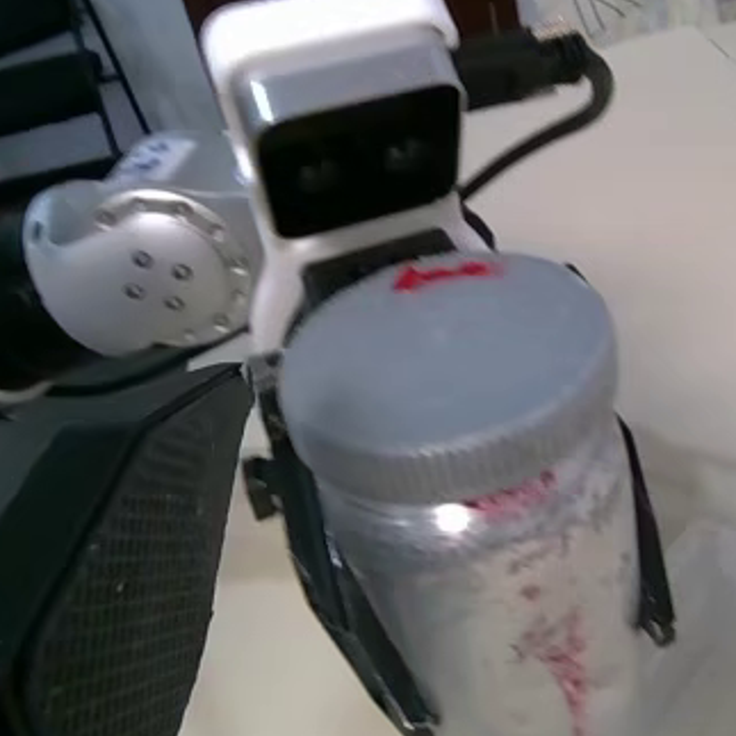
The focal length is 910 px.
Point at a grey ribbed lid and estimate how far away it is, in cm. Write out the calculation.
Pixel: (445, 379)
Opposite edges: (287, 426), (612, 329)
Size in pixels = sqrt((612 - 287)**2 + (426 - 329)**2) = 339 px
Actual size ~ 5.1 cm
Distance from the camera = focal length * actual size / size in pixels = 910 * 5.1 / 339 = 13.7 cm
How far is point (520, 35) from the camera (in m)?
0.213
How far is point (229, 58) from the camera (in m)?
0.176
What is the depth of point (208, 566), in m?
0.088
